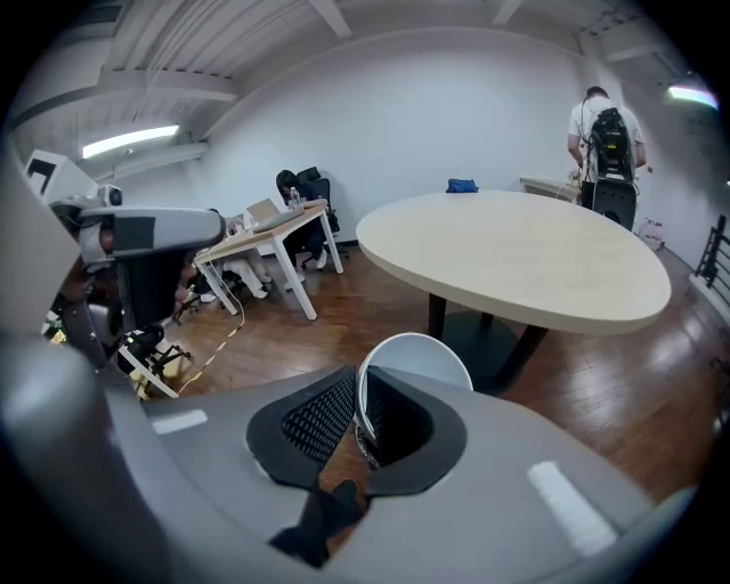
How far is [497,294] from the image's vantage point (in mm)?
157

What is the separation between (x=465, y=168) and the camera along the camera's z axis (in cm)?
139.6

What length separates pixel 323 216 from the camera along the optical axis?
55.89 inches

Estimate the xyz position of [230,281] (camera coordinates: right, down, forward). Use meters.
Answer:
(-1.687, -0.087, 1.805)

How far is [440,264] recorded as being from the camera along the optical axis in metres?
0.229

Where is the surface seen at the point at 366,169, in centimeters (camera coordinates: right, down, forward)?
(-0.1, -129.3, 164.9)

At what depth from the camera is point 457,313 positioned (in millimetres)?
951

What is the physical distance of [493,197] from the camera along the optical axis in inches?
21.10

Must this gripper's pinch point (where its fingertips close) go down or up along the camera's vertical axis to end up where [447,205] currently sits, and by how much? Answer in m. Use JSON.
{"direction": "up", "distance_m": 0.327}

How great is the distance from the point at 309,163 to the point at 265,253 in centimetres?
177.6

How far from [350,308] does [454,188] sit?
102.7 centimetres

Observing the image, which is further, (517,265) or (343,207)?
(343,207)

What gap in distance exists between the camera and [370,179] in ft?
5.624

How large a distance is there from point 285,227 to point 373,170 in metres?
1.264

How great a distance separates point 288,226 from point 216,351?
52.35 inches

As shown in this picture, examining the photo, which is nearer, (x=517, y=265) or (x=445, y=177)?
(x=517, y=265)

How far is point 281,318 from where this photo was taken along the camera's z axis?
139.1cm

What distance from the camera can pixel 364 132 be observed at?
4.620ft

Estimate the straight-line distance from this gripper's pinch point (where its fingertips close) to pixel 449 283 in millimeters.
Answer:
148

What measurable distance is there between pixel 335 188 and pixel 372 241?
6.147ft

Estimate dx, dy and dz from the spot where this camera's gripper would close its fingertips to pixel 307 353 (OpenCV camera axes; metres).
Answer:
(-0.382, 0.372, 0.944)

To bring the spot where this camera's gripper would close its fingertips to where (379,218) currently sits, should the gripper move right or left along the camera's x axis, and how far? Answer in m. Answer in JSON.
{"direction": "right", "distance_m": 0.046}

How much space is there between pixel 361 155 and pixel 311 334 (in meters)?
1.825

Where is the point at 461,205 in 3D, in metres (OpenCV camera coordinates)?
(0.307, -0.268, 0.486)

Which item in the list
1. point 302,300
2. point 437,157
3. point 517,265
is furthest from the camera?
point 437,157

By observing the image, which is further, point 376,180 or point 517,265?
point 376,180

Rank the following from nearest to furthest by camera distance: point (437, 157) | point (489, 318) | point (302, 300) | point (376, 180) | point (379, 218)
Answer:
1. point (379, 218)
2. point (489, 318)
3. point (302, 300)
4. point (437, 157)
5. point (376, 180)
